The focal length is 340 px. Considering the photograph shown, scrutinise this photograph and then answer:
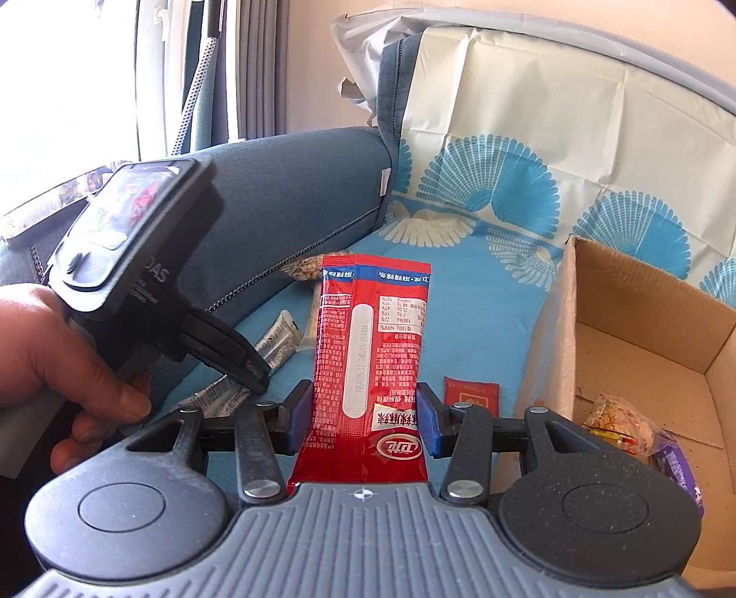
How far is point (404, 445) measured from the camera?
12.9 cm

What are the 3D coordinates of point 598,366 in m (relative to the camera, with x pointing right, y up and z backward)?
(0.252, -0.063, -0.305)

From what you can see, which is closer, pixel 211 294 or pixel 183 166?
pixel 183 166

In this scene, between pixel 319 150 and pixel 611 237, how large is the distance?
52.3cm

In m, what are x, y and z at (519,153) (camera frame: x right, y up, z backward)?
(0.278, 0.277, -0.528)

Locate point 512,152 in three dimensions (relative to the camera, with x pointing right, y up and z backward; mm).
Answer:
(265, 279, -531)

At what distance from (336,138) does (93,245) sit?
500 millimetres

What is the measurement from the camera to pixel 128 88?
67.7 cm

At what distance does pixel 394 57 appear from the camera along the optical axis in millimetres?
548

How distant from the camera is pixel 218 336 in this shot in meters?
0.157

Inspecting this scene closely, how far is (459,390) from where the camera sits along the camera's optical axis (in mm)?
305

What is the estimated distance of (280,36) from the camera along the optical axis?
0.766m

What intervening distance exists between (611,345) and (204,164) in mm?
432

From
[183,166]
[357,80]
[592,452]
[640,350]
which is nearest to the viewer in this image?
[592,452]

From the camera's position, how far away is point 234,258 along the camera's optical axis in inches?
13.42

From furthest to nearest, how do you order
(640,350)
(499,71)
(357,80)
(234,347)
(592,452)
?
1. (357,80)
2. (499,71)
3. (640,350)
4. (234,347)
5. (592,452)

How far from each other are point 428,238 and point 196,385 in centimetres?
44.3

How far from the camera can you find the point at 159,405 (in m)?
0.264

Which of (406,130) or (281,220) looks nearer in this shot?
(281,220)

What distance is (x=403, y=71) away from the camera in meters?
0.561

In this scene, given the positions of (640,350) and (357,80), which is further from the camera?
(357,80)

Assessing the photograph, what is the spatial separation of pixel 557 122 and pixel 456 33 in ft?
0.874

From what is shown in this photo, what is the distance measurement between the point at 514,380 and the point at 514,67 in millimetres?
550
